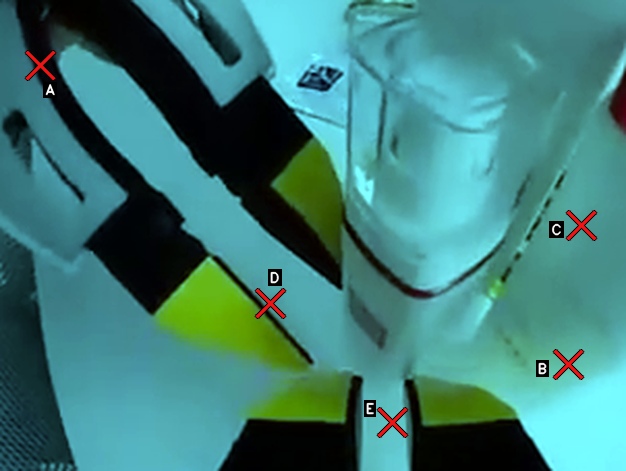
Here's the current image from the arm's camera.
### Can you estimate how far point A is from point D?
11.8 centimeters

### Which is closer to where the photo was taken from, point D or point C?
point C

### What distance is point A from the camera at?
8.3 centimeters

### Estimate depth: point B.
8.4 centimeters

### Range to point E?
14.0 centimeters

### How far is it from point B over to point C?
3.9 centimeters

